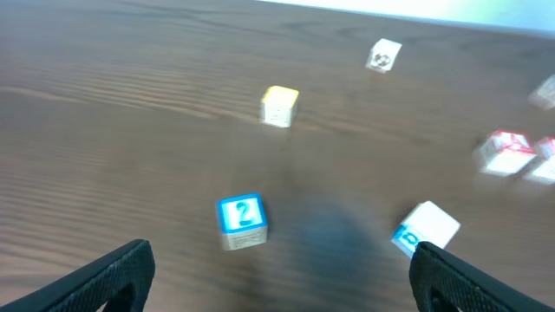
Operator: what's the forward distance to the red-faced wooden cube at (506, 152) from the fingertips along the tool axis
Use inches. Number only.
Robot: 7.0
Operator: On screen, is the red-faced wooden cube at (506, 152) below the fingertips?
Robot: no
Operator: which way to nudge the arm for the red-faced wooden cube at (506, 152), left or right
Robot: right
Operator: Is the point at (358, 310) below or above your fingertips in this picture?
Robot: below
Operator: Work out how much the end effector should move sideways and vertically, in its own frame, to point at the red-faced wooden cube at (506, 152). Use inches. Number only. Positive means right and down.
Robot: [8.8, 1.8]
